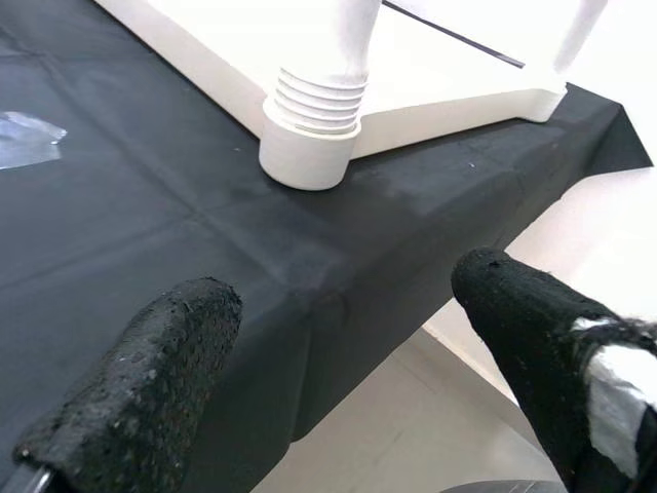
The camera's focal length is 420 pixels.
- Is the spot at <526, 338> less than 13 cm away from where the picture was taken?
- yes
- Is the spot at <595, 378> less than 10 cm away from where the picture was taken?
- yes
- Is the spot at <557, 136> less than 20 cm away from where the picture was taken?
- no
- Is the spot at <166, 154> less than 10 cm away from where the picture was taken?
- no
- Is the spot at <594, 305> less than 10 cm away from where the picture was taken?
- yes
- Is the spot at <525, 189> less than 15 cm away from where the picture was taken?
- no
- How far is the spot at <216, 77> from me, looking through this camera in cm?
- ~27.7 cm
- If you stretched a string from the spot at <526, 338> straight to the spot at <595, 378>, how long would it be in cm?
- ~1.6 cm
